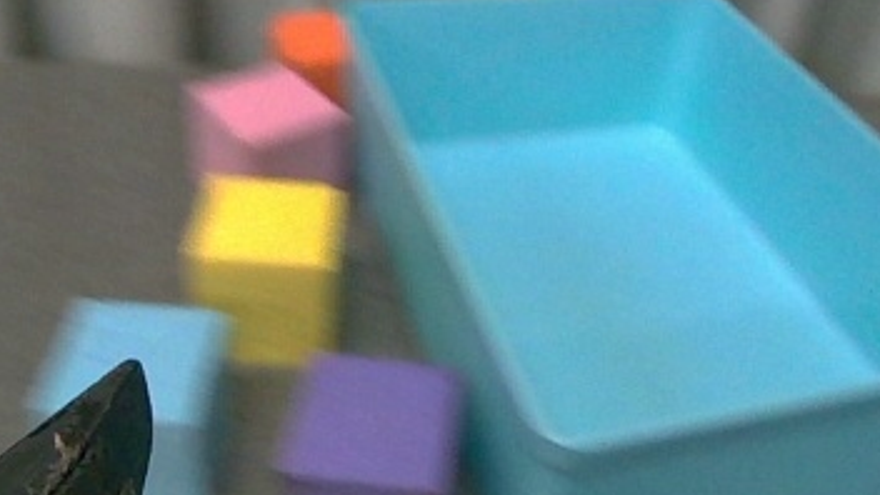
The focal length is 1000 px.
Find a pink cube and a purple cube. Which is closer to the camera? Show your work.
Pink cube: pixel (253, 121), depth ≈ 50.9 cm
Purple cube: pixel (366, 463), depth ≈ 34.1 cm
Depths: 34.1 < 50.9
Closer: purple cube
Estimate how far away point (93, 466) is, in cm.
8.4
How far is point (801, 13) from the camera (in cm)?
73.5
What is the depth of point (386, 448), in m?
0.346
